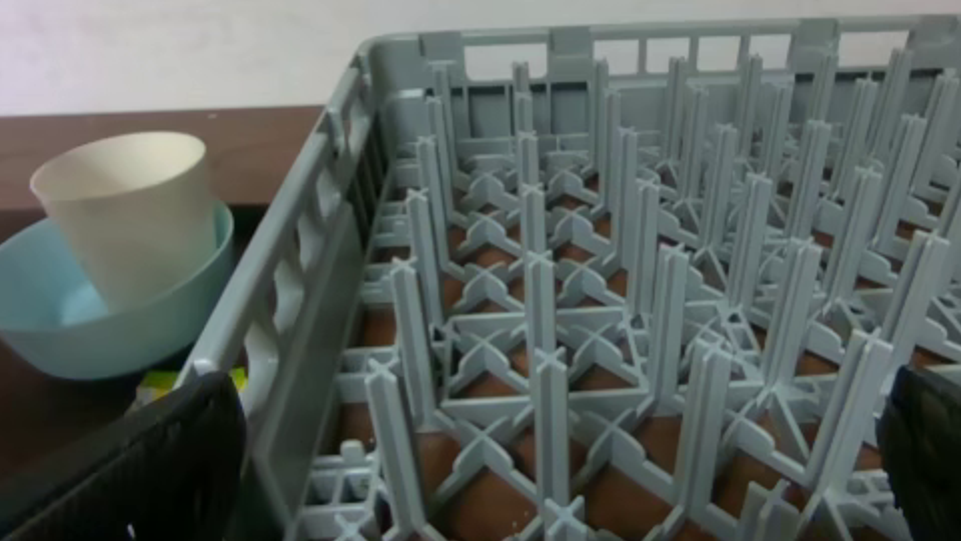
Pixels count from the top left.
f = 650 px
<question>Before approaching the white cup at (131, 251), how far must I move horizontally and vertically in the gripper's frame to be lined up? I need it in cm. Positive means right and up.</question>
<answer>-20.6, -8.7</answer>
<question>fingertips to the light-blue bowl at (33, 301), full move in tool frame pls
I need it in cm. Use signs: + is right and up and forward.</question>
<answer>-26.8, -11.9, 20.3</answer>
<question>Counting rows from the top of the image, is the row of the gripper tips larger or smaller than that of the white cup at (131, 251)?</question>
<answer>larger</answer>
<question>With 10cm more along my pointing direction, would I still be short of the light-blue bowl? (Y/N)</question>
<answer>Y</answer>
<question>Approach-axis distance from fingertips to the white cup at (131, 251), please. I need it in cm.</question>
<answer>20.0</answer>
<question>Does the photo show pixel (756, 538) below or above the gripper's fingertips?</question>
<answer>below</answer>
